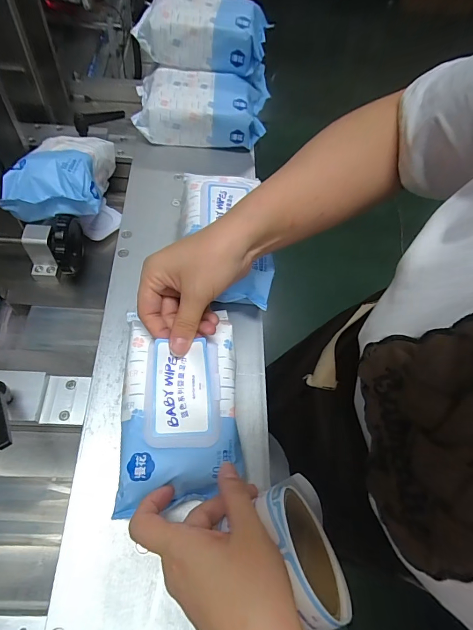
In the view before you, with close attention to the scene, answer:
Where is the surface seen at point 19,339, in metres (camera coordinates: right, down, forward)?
(-0.262, 0.030, 0.417)

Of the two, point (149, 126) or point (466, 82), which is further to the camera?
point (149, 126)

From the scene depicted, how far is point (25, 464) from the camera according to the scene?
0.35 meters

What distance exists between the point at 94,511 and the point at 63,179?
1.131ft

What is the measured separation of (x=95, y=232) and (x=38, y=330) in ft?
0.53

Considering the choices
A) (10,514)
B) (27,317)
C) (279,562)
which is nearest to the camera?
(279,562)

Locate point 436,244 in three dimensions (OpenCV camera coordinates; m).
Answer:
(0.129, -0.045, 0.250)

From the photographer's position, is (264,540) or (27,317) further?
(27,317)

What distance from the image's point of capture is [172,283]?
0.30 metres

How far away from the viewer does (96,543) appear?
0.29 m

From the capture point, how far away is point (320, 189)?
1.033ft

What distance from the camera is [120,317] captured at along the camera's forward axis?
40.1cm

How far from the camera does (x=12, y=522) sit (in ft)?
1.07

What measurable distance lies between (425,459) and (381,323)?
0.09m

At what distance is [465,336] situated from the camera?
20.8 centimetres

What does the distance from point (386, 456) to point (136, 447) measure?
17.9 centimetres

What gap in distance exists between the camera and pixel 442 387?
213 mm

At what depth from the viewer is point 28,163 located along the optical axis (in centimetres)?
40.6

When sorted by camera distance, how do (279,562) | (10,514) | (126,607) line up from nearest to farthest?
(279,562) < (126,607) < (10,514)

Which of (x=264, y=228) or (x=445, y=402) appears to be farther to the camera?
(x=264, y=228)

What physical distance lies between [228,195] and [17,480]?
1.223ft

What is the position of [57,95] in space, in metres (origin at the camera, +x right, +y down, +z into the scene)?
(-0.304, -0.367, 0.607)

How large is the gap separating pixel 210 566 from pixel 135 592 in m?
0.13
